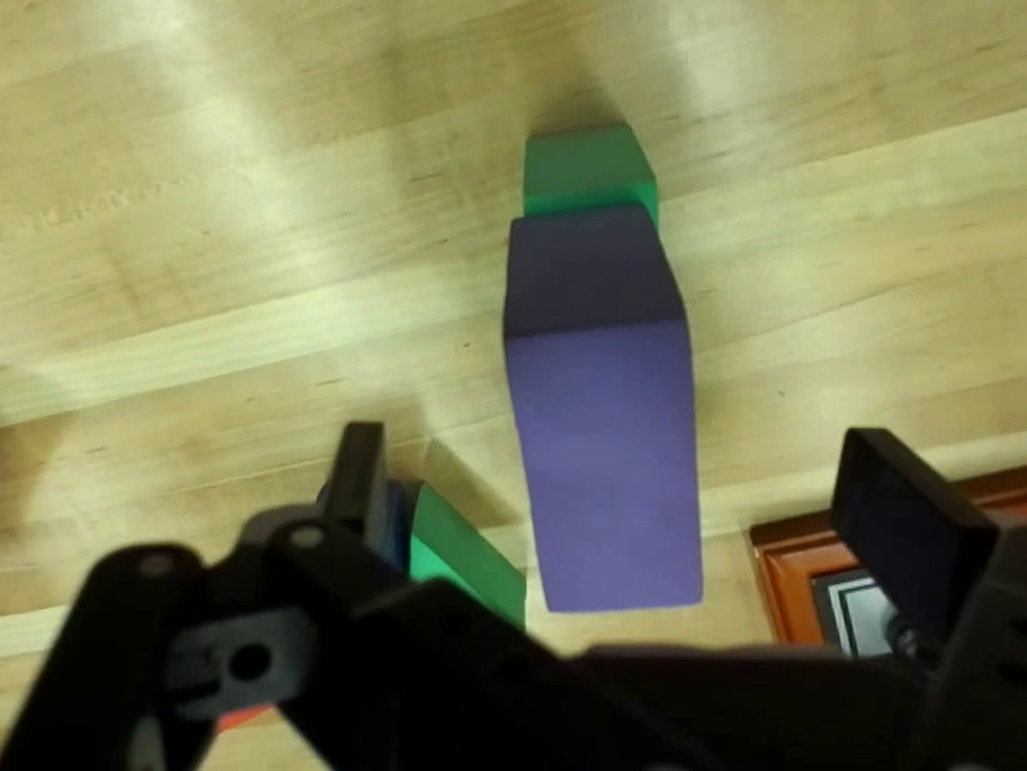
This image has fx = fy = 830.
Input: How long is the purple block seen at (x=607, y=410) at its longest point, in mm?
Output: 100 mm
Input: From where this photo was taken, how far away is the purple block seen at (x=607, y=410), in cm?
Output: 16.8 cm
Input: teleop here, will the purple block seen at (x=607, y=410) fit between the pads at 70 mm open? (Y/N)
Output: Y
